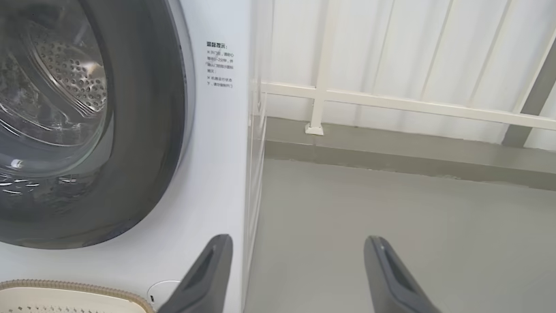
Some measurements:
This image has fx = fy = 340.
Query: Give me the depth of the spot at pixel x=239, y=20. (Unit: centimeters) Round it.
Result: 37 centimeters.
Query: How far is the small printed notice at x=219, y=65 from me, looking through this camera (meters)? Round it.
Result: 0.39 meters.
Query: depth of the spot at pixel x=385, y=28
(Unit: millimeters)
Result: 1282 millimeters.
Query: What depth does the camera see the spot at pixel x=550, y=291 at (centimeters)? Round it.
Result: 74 centimeters.
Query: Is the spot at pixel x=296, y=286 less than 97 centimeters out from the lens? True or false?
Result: True.
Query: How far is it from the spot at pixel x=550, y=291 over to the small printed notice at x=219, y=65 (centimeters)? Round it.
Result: 91 centimeters.
